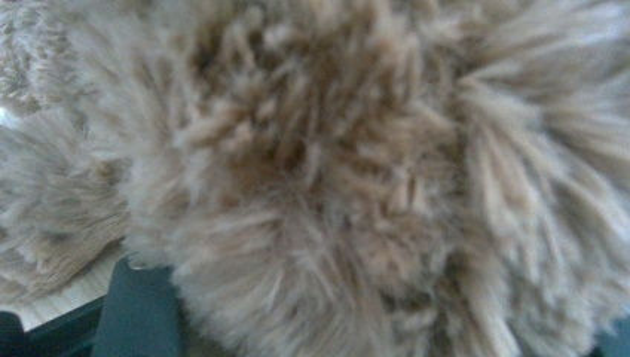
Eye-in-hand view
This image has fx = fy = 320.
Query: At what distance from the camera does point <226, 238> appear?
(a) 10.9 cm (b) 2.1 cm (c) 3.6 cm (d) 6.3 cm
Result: d
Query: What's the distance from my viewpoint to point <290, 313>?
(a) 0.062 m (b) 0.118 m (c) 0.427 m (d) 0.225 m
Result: a
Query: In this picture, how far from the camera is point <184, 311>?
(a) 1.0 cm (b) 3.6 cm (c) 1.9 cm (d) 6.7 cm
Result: d
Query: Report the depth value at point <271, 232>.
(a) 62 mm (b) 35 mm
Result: a
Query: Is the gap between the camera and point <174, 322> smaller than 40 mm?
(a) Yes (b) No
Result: b
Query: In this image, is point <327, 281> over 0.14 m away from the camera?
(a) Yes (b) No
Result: b
